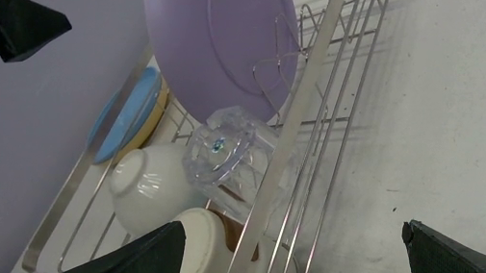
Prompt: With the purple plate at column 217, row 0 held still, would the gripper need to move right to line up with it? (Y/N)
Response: N

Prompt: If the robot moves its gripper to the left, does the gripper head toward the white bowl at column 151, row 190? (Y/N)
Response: Y

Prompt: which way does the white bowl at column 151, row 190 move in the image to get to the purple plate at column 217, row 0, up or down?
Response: up

